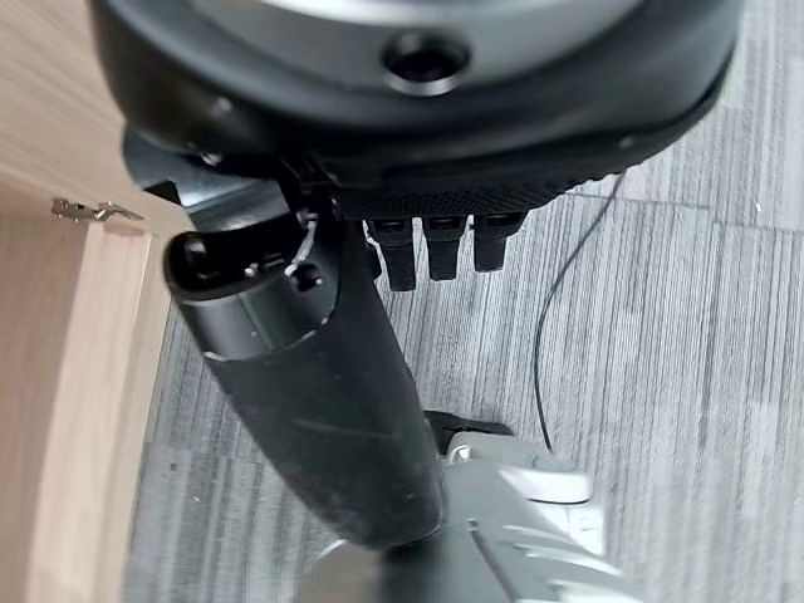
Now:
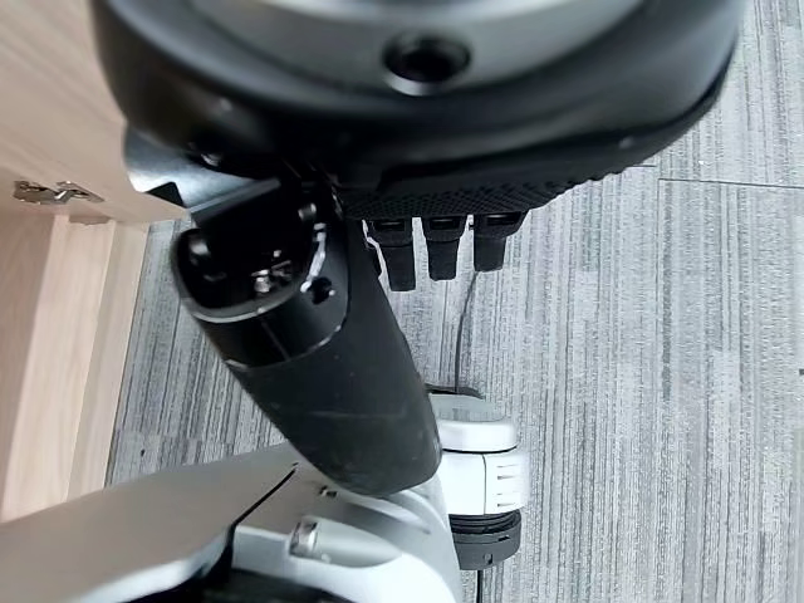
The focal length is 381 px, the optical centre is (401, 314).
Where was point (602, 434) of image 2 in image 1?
[634, 479]
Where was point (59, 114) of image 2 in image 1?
[114, 152]
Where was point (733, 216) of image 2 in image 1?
[785, 266]
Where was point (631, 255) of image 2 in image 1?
[677, 299]
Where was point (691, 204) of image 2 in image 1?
[744, 249]
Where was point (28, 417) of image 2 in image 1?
[60, 430]
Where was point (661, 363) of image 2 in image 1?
[699, 411]
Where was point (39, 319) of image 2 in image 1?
[72, 332]
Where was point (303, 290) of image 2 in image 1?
moved
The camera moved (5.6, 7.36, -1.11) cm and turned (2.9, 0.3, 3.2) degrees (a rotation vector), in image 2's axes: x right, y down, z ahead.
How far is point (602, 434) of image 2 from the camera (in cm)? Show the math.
In image 1: (634, 479)
Lens distortion: small
With the camera's turn undone = (634, 479) rotated by (-2.9, -0.3, -3.2) degrees = (646, 488)
Parallax in y = 488 − 434 = 54 px
Pixels from centre = 488 − 314 = 174 px
Depth = (focal length × move down − pixels from centre × move ahead) / parallax = (381 × 7.36 − 174 × (-1.11)) / 54 = (2804.16 − (-193.14)) / 54 = 2997.3 / 54 = 55.5 cm
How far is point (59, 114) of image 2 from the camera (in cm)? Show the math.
In image 1: (114, 152)
Lens distortion: small
With the camera's turn undone = (114, 152) rotated by (-2.9, -0.3, -3.2) degrees = (108, 190)
Parallax in y = 190 − 114 = 76 px
Pixels from centre = 190 − 314 = -124 px
Depth = (focal length × move down − pixels from centre × move ahead) / parallax = (381 × 7.36 − (-124) × (-1.11)) / 76 = (2804.16 − 137.64) / 76 = 2666.52 / 76 = 35.1 cm
